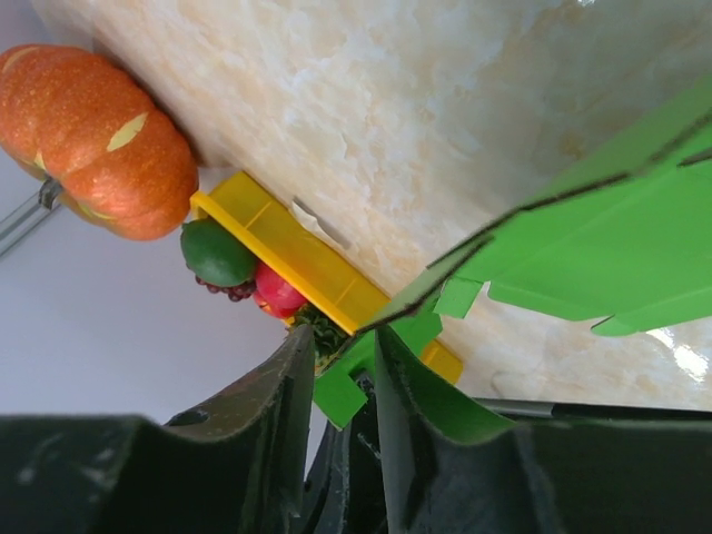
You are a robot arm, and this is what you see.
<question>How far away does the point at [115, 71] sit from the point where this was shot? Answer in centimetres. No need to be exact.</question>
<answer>43 cm</answer>
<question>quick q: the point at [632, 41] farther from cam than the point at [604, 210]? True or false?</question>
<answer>false</answer>
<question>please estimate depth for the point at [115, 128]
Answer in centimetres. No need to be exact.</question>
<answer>41 cm</answer>
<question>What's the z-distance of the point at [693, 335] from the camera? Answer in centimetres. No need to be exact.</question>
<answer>24 cm</answer>
